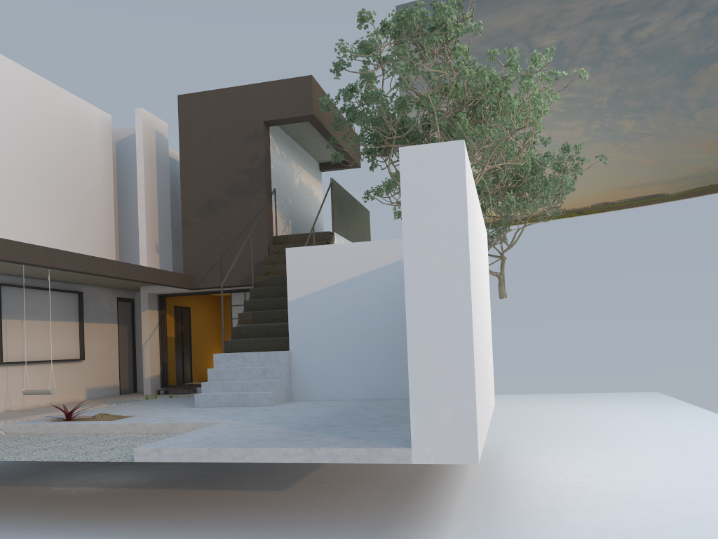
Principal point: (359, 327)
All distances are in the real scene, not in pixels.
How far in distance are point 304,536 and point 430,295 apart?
2208 mm

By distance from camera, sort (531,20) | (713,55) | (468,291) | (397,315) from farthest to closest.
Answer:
1. (531,20)
2. (713,55)
3. (397,315)
4. (468,291)

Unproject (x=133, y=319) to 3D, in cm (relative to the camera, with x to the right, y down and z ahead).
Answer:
(-486, -18, 1335)

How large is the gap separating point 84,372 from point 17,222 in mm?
2992

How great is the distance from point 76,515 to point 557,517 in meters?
4.48

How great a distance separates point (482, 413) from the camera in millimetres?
5288

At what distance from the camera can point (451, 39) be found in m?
8.48

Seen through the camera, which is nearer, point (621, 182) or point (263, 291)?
point (263, 291)

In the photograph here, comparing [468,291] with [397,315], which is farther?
[397,315]

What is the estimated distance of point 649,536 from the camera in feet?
15.3

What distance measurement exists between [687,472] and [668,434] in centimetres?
275

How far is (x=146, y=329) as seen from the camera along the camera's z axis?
40.7 feet

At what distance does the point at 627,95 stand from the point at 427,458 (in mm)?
19009

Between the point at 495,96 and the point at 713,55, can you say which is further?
the point at 713,55

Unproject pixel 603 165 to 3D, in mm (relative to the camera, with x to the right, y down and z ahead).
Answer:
(7943, -5264, 20124)

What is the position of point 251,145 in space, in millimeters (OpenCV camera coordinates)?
(-2015, -3413, 11591)

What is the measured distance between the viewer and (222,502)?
6.26 meters

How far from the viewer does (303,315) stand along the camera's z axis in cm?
904

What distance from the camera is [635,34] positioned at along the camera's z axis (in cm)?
1949

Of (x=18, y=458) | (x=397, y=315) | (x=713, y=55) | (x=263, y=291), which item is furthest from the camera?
(x=713, y=55)

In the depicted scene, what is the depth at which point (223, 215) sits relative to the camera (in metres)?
11.7

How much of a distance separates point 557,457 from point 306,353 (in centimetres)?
371

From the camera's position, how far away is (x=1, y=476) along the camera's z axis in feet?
26.7
